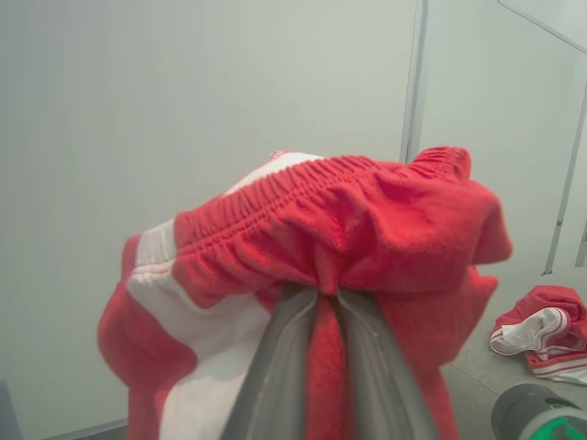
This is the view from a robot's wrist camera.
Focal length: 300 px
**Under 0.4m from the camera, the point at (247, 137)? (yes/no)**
No.

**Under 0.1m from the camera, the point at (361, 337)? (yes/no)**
Yes.

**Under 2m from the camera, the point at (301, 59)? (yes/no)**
Yes.

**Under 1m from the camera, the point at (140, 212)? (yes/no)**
Yes.

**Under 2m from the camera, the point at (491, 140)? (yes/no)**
Yes.

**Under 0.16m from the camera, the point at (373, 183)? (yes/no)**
Yes.

